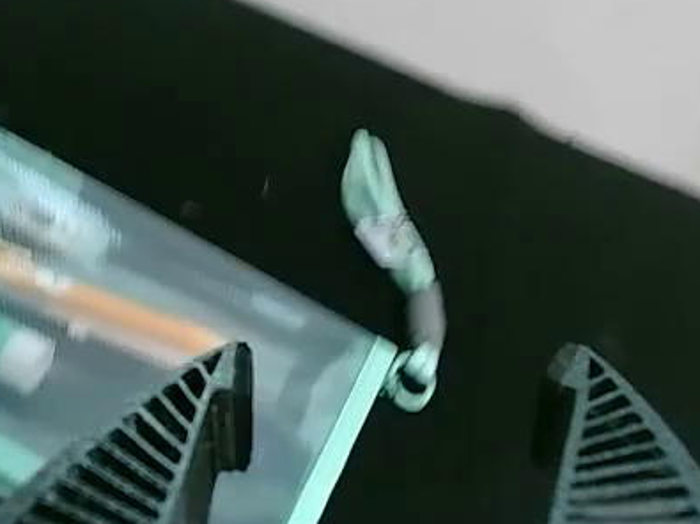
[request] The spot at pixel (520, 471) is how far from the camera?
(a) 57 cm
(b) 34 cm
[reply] b
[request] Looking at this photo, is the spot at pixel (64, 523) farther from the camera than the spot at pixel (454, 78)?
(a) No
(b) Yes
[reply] a
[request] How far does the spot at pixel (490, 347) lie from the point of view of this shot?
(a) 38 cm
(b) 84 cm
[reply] a
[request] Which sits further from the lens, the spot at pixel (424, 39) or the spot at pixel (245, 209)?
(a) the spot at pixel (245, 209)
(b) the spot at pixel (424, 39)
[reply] b
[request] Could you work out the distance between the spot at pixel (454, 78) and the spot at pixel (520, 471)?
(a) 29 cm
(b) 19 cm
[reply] a
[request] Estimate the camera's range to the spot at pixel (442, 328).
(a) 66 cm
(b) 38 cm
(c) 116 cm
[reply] b
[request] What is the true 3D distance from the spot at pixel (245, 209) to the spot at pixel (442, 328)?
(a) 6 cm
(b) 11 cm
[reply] b
